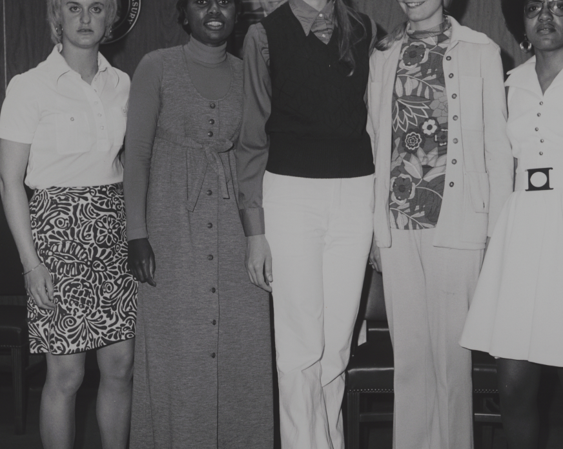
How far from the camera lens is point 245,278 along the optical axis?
224 centimetres

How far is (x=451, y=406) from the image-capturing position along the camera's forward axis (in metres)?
2.18

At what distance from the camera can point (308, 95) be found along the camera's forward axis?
2.11m

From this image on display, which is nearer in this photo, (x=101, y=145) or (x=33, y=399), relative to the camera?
(x=101, y=145)

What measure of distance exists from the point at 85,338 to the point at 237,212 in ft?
1.98

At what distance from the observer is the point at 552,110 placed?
6.76 ft

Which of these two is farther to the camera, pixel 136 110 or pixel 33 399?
pixel 33 399

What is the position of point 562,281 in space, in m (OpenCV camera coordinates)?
(0.79, 0.16, 2.01)

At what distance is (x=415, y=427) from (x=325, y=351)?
374 mm

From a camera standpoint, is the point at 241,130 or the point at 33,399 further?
the point at 33,399

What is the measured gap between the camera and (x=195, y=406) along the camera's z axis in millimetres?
2210

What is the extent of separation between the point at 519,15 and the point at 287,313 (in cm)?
115

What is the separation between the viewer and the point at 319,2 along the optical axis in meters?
2.15

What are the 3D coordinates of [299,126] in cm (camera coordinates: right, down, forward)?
(5, -28, 211)

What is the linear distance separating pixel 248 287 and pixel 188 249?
22 cm

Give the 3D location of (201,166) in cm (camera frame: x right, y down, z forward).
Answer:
(-24, -17, 219)

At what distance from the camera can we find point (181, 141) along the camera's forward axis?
2.19 metres

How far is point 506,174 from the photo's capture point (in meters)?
2.13

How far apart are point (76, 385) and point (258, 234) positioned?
76cm

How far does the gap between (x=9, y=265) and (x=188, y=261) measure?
6.56 feet

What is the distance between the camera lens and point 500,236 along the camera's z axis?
2118 mm
